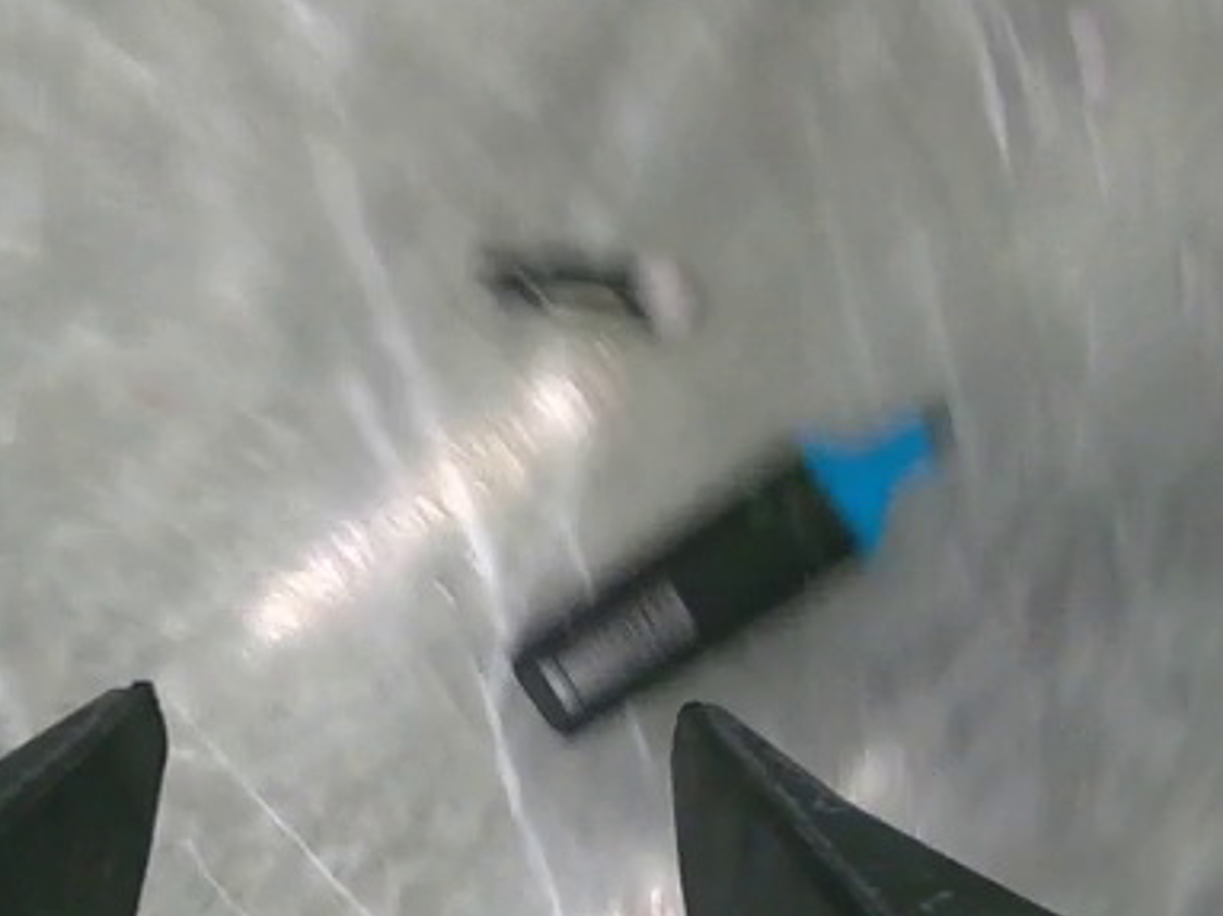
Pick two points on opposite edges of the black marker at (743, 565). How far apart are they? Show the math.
Real span ≈ 2.3 cm
Opposite edges: (706, 513), (775, 609)
Apparent span = √((775 - 706)² + (609 - 513)²) = 118 px
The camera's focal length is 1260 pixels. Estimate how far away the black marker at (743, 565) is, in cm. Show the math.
Distance from the camera = focal length × real span / apparent span = 1260 × 2.3 / 118 = 24.6 cm
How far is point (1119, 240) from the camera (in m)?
0.239
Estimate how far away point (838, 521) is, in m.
0.240
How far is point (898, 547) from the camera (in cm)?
25.3
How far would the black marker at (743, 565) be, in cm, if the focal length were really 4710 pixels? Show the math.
Distance from the camera = focal length × real span / apparent span = 4710 × 2.3 / 118 = 91.8 cm
